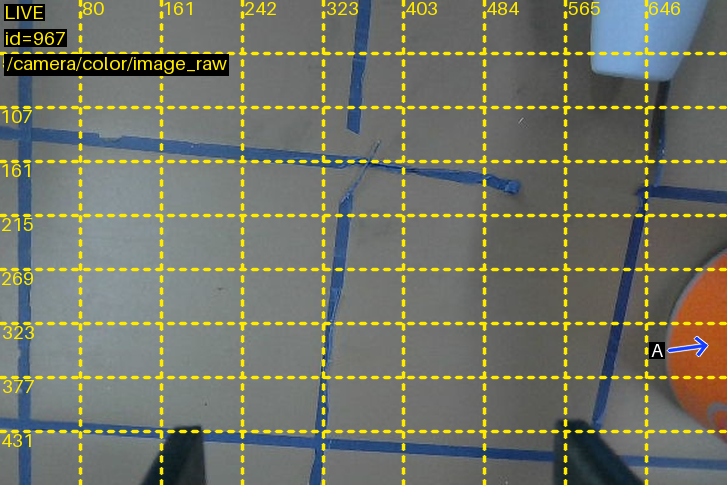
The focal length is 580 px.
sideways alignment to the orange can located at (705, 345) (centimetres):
26 right
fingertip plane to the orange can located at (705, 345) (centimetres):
26
